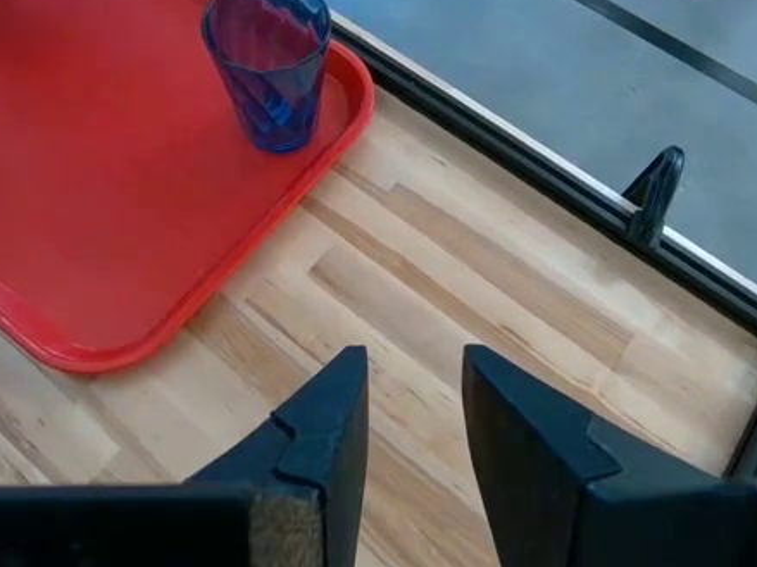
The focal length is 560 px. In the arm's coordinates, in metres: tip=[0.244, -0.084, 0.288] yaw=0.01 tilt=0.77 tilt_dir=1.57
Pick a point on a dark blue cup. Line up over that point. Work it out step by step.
Dark blue cup: pixel (264, 21)
Where the gripper would land: (379, 471)
Offset right in the picture ≈ -0.092 m
Offset up in the picture ≈ 0.320 m
Picture right, in the arm's axes = (cos(yaw), sin(yaw)) = (cos(0.01), sin(0.01)) = (1.000, 0.010)
Picture up, in the arm's axes = (-sin(yaw), cos(yaw)) = (-0.010, 1.000)
Move = offset right × picture right + offset up × picture up = -0.092 × (1.000, 0.010) + 0.320 × (-0.010, 1.000) = (-0.095, 0.319) m
New position = tip + move = (0.244, -0.084) + (-0.095, 0.319) = (0.149, 0.235) m
Distance to move = √((-0.095)² + 0.319²) = 0.333 m
Lined up already (within 0.02 m)? 0.333 ≥ 0.02, so no
